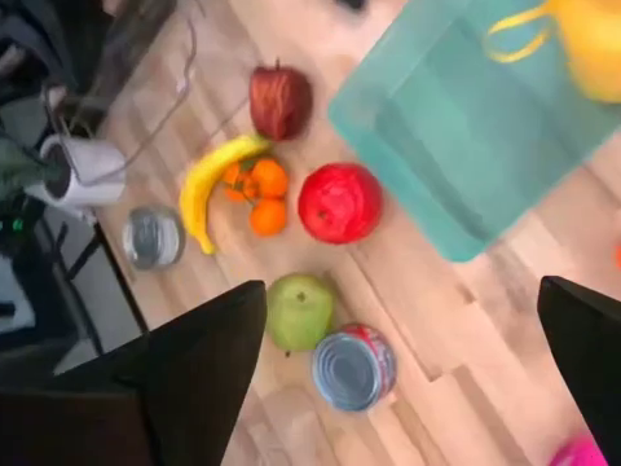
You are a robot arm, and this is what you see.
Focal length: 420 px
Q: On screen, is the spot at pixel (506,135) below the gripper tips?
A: No.
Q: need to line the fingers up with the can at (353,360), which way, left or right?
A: It's left for the can at (353,360).
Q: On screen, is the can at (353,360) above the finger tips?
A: No.
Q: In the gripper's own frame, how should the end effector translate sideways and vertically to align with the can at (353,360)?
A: It's 3.0 centimetres to the left and 21.1 centimetres down in the gripper's frame.
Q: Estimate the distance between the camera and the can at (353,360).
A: Its depth is about 42.1 centimetres.
